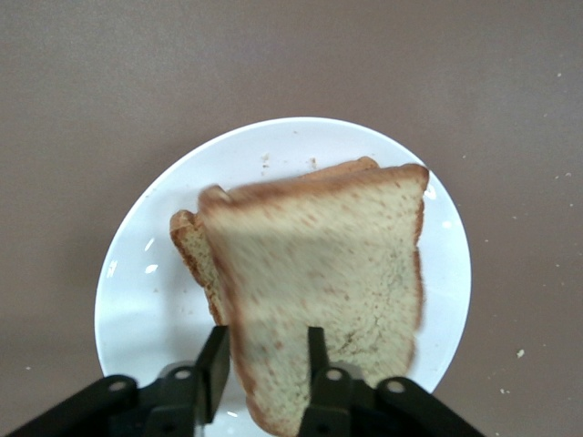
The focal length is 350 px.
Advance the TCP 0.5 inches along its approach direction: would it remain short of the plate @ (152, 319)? Yes.
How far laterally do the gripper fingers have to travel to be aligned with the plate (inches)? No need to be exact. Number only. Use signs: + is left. 3
